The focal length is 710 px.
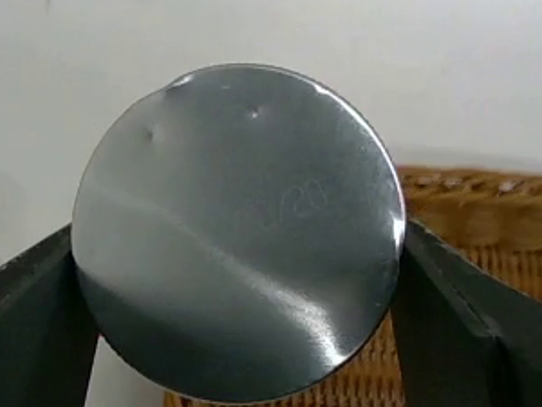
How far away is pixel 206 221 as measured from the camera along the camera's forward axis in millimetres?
120

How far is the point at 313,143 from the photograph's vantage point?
121mm

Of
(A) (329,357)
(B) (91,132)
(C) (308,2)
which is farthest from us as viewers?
(C) (308,2)

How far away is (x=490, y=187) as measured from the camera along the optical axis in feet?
1.163

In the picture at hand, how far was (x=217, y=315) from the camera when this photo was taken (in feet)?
0.391

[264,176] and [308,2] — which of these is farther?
[308,2]

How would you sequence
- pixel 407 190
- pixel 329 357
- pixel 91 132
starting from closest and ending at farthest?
pixel 329 357 → pixel 407 190 → pixel 91 132

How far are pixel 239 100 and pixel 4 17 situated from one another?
1.189 feet

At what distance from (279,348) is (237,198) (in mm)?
26

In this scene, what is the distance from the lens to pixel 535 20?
18.43 inches

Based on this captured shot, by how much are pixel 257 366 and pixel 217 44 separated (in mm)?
346

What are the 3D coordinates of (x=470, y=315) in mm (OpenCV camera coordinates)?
(26, 14, 93)

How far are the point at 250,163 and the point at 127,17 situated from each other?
349 millimetres

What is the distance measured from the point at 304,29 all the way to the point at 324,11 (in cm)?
2.0

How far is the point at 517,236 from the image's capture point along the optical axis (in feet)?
1.263

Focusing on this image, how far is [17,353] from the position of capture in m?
0.099

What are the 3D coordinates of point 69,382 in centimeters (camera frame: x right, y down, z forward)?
(-3.5, 3.1, 12.4)

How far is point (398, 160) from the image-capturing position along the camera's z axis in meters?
0.422

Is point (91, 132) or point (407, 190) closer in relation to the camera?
point (407, 190)

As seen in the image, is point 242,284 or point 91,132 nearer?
point 242,284

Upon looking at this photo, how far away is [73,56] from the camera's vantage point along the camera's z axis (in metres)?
0.427

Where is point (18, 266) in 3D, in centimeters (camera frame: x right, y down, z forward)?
(-4.1, 1.0, 11.4)

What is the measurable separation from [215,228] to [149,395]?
0.876ft
